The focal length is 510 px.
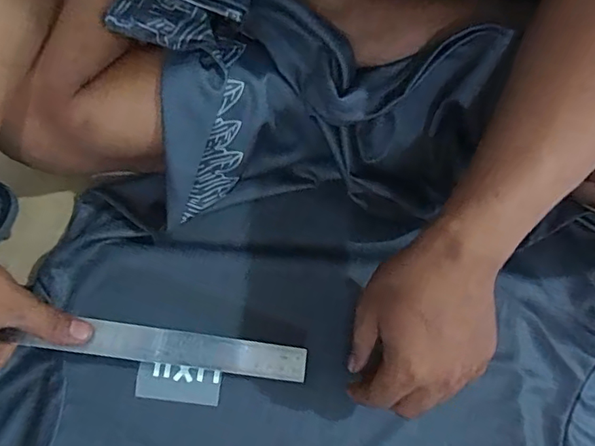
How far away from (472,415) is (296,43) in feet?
1.067

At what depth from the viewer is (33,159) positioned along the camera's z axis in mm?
408

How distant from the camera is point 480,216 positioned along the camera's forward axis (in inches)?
12.68

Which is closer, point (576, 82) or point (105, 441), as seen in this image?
point (576, 82)

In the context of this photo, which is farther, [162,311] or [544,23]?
[162,311]

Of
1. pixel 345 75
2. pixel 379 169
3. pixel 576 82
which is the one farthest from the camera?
pixel 379 169

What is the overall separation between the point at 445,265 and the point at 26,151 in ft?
1.090

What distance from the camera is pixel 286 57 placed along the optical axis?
0.400 meters

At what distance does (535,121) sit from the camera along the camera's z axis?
1.035 feet

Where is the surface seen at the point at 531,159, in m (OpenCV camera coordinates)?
(0.141, -0.039, 0.313)

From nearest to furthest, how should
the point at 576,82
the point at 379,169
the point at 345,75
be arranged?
the point at 576,82, the point at 345,75, the point at 379,169

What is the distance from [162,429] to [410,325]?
0.718 ft

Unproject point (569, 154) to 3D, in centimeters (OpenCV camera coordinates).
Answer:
(15.9, -4.0, 30.5)

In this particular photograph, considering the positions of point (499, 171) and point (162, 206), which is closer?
point (499, 171)

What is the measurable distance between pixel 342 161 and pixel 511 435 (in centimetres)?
25.6

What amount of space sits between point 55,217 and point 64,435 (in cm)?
19.9

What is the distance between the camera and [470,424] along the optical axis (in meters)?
0.406

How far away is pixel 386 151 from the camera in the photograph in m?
0.443

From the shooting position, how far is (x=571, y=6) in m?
0.313

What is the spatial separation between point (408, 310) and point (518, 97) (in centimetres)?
15.1

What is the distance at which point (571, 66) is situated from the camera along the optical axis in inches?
12.03

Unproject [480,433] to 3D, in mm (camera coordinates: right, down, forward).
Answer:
(143, 165, 404)

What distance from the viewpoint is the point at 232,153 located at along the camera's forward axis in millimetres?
417
